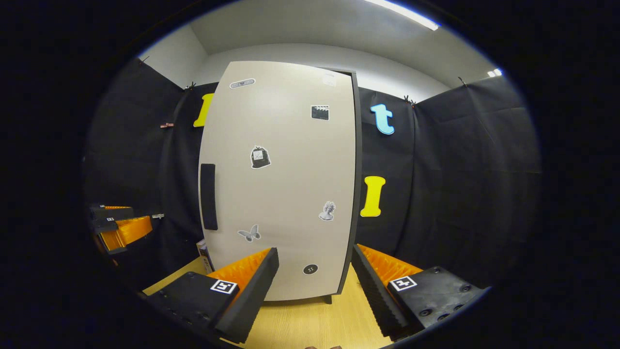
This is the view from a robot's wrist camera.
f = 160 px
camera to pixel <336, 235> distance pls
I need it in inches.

11.4 in.

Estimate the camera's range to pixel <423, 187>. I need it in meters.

0.777 m.

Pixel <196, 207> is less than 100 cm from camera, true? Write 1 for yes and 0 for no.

1

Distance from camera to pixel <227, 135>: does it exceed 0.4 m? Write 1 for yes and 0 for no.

0

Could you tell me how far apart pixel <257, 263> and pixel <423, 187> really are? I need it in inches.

39.1 in.

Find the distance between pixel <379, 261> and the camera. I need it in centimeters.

9.8 cm.

